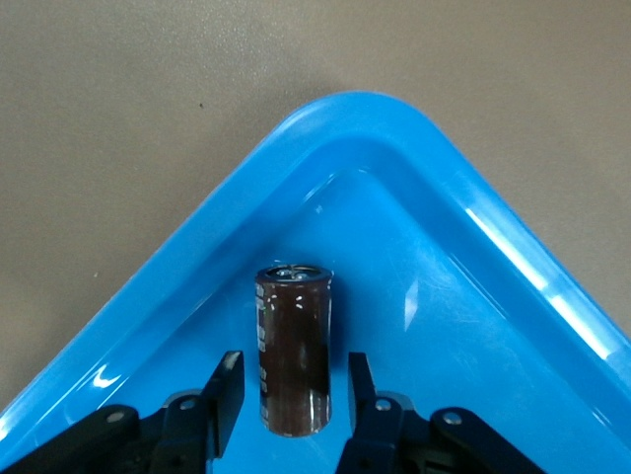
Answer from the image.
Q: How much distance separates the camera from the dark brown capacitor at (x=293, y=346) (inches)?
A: 5 inches
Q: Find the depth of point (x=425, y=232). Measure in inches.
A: 6 inches
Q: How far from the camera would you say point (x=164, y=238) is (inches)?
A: 7 inches
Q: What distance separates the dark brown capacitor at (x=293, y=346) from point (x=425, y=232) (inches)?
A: 3 inches
